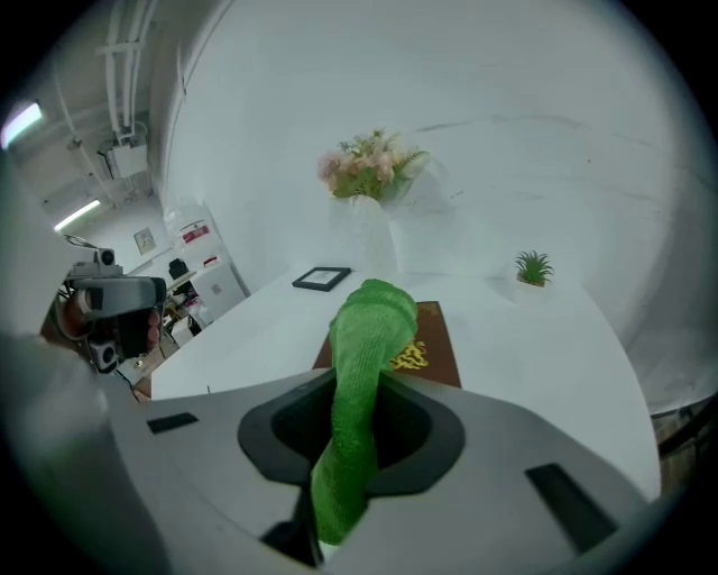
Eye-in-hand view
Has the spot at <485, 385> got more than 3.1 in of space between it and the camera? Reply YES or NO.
YES
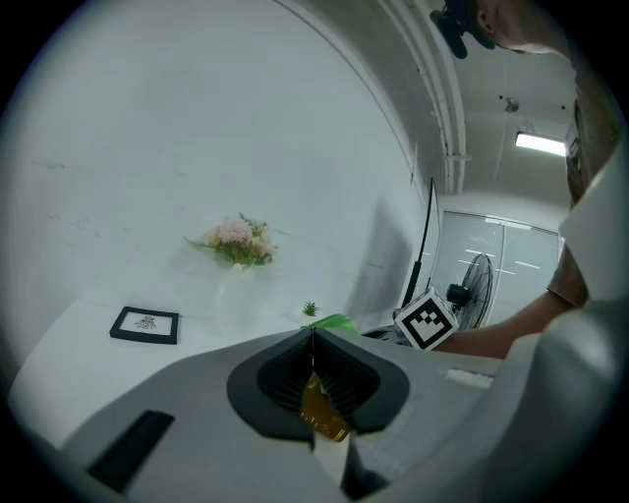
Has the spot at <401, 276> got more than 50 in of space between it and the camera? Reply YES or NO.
YES
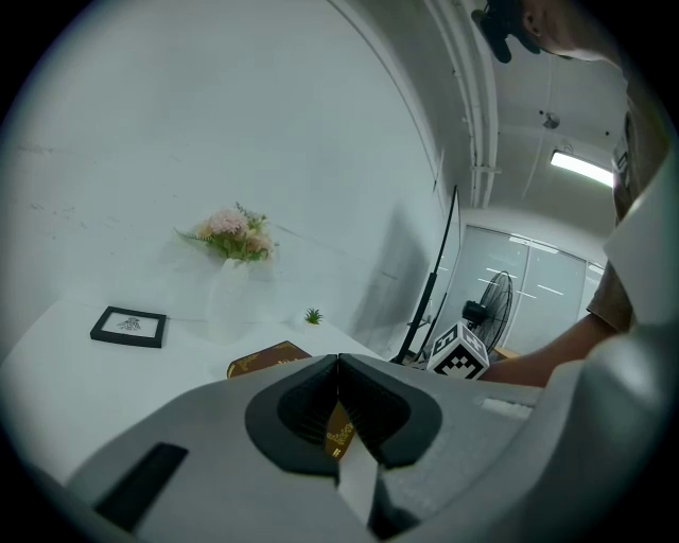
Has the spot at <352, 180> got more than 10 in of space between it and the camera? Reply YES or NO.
YES
